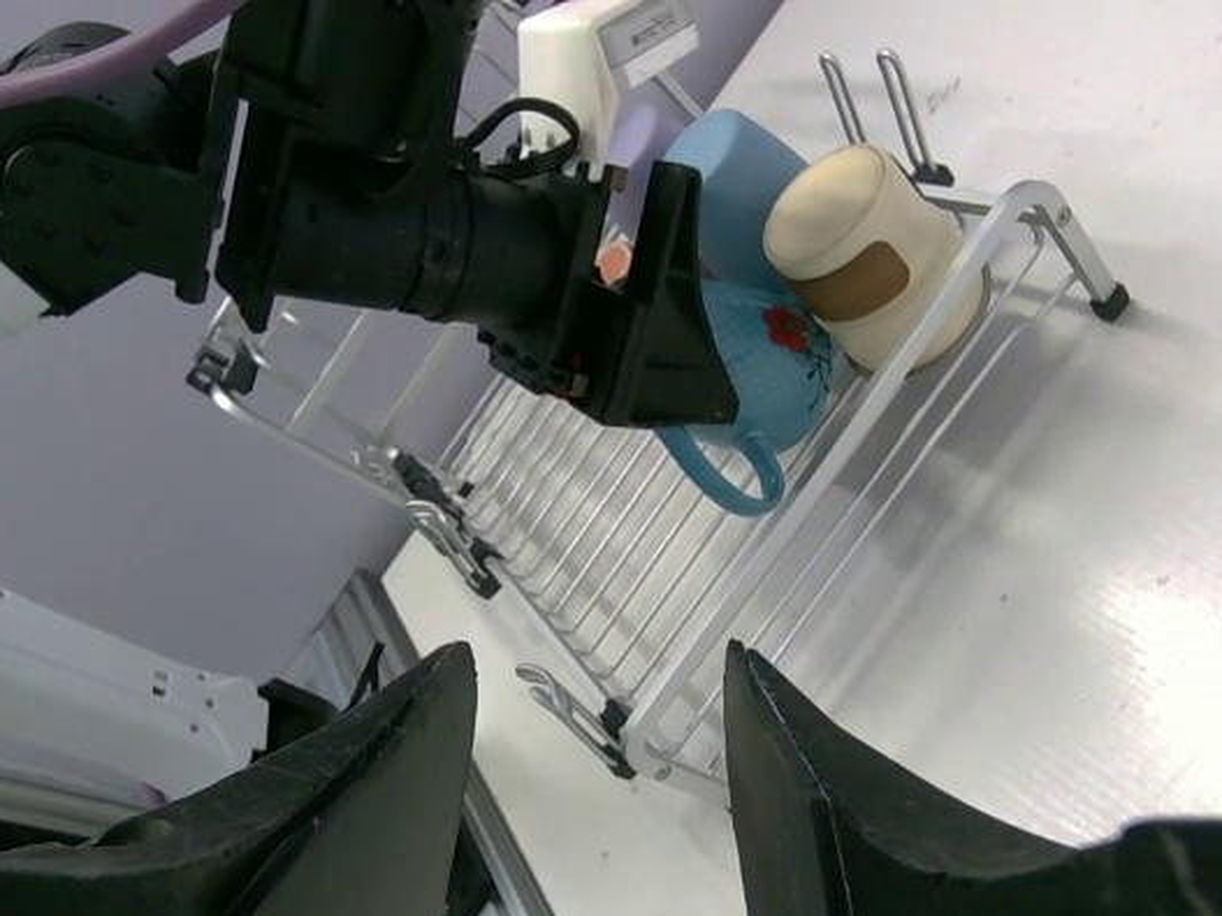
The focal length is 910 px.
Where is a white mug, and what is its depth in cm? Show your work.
Pixel: (859, 244)
Opposite edges: (805, 302), (919, 193)
Size in pixels = sqrt((919 - 805)^2 + (302 - 193)^2) = 158 px
Physical size: about 6.4 cm
Depth = focal length * physical size / size in pixels = 910 * 6.4 / 158 = 36.9 cm
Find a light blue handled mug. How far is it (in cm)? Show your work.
Pixel: (773, 342)
Opposite edges: (716, 503), (779, 295)
Size in pixels = sqrt((779 - 716)^2 + (503 - 295)^2) = 217 px
Physical size: about 10.5 cm
Depth = focal length * physical size / size in pixels = 910 * 10.5 / 217 = 44.0 cm
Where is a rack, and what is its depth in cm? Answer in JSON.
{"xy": [627, 569], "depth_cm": 58.7}
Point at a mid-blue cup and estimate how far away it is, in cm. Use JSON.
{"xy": [745, 168], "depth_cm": 42.7}
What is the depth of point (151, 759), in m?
0.474
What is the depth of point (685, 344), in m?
0.372
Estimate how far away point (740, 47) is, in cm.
79.3
